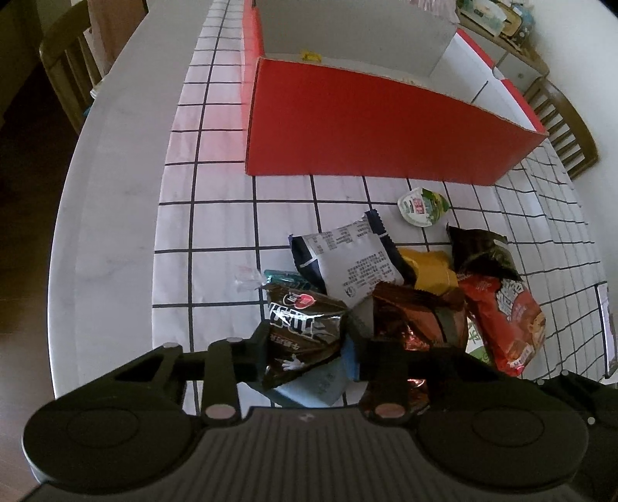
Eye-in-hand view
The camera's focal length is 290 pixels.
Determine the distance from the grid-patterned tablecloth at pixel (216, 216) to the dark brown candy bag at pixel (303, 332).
A straight line from the grid-patterned tablecloth at pixel (216, 216) to the dark brown candy bag at pixel (303, 332) would be 11.6 centimetres long.
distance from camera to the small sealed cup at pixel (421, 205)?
The small sealed cup at pixel (421, 205) sits 22.7 centimetres from the camera.
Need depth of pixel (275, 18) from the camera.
The estimated depth of pixel (275, 18) from the camera is 24.2 centimetres.
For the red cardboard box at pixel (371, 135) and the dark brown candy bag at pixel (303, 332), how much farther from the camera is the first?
Along the optical axis, the red cardboard box at pixel (371, 135) is offset behind the dark brown candy bag at pixel (303, 332) by 6.0 centimetres.
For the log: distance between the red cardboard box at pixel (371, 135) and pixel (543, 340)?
The vector from the red cardboard box at pixel (371, 135) to pixel (543, 340) has a length of 23.5 centimetres.
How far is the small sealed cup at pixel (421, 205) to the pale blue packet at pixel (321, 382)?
The vector from the small sealed cup at pixel (421, 205) to the pale blue packet at pixel (321, 382) has a length of 16.6 centimetres.
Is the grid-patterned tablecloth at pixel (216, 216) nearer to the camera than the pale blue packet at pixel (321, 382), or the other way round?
Of the two, the pale blue packet at pixel (321, 382) and the grid-patterned tablecloth at pixel (216, 216), the one nearest the camera is the pale blue packet.
